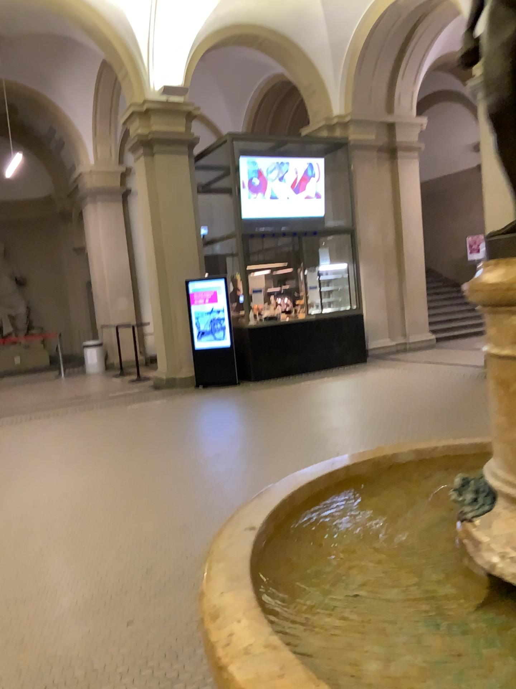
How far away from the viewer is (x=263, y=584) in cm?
151

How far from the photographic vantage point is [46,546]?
3551mm

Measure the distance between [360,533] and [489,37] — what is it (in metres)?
1.40

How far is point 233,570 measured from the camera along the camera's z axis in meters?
1.39

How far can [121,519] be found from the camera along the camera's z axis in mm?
3885

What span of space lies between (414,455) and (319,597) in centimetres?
102

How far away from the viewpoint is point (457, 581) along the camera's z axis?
58.6 inches

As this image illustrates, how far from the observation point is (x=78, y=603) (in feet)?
9.35

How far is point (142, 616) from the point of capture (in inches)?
105

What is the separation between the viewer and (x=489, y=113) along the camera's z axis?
1297mm

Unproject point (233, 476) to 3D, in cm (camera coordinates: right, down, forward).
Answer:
(-18, 111, 455)

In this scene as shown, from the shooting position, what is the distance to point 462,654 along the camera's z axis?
4.06ft

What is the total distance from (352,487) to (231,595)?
98 cm

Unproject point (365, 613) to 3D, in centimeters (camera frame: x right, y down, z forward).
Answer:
(27, 68, 140)

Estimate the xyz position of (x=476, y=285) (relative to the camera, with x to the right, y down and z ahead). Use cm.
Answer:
(52, -12, 135)
